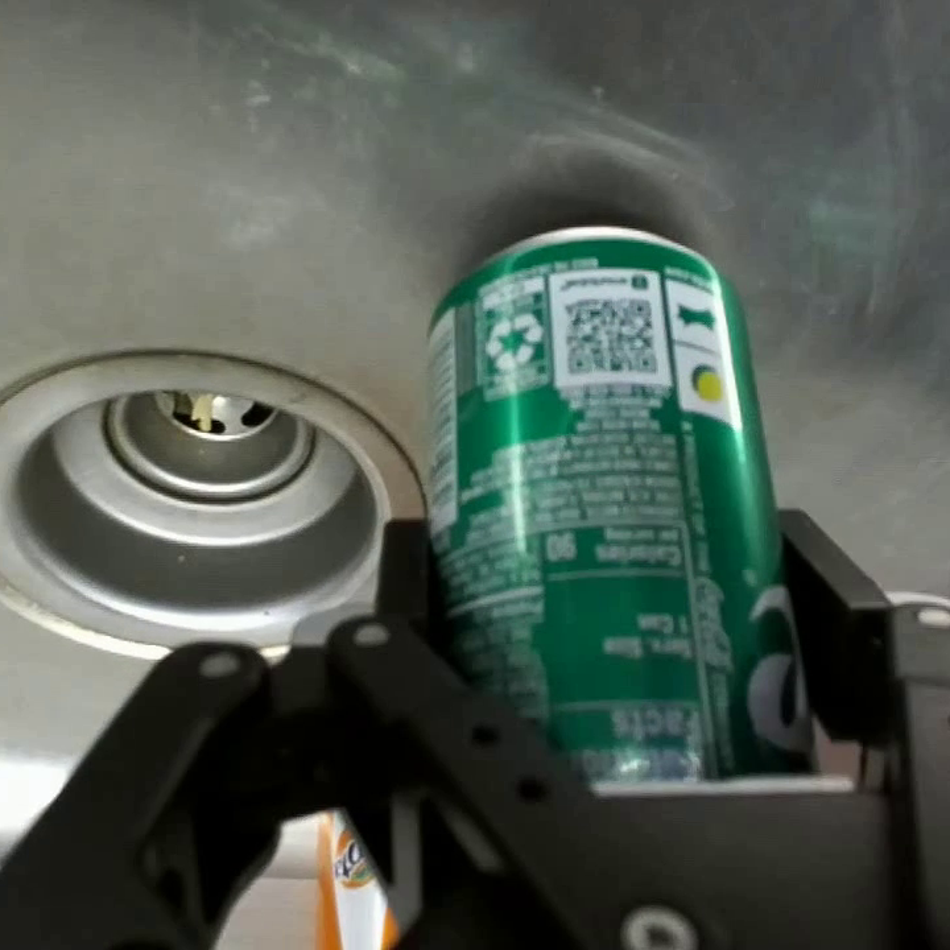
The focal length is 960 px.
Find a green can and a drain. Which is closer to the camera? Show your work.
Green can: pixel (607, 490), depth ≈ 13.6 cm
Drain: pixel (198, 502), depth ≈ 28.3 cm
Comparison: 13.6 < 28.3
Closer: green can
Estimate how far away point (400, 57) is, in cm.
15.4
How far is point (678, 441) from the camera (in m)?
0.140
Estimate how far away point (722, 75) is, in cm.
15.8
